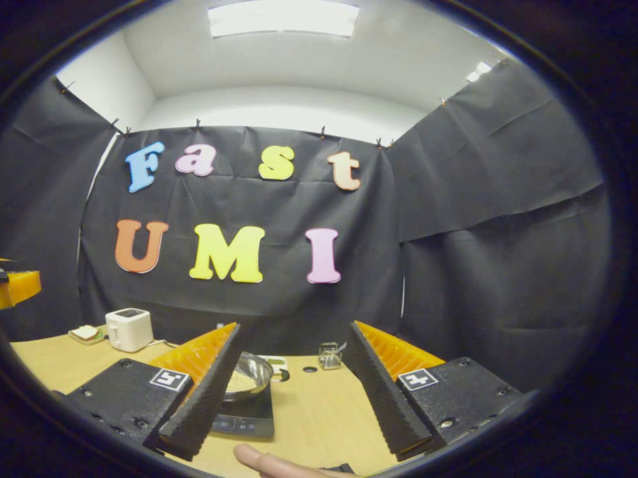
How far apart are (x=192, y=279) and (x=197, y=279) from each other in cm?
2.9

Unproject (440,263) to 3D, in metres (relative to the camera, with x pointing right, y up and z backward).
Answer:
(0.575, -0.125, -0.883)

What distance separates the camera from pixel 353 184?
1.236 metres

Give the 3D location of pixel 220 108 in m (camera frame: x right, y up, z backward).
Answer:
(-0.834, 1.360, -1.444)

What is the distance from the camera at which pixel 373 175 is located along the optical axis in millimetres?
1275

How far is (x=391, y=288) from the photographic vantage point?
1.108 metres

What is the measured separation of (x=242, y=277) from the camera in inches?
37.92

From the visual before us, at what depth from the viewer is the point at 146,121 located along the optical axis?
120.4cm

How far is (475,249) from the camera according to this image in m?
0.703

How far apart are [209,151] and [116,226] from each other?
0.730m

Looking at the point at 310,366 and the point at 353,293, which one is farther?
the point at 353,293

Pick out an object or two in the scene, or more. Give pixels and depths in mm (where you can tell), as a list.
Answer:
- black induction cooktop (247, 419)
- sandwich plate (86, 333)
- steel pot (252, 371): 468 mm

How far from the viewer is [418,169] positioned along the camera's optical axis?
1.066 m

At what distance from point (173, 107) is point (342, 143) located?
1734 mm

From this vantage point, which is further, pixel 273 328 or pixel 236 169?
pixel 236 169

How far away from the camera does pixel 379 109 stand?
175.0 centimetres

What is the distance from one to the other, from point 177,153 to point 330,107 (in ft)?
4.364
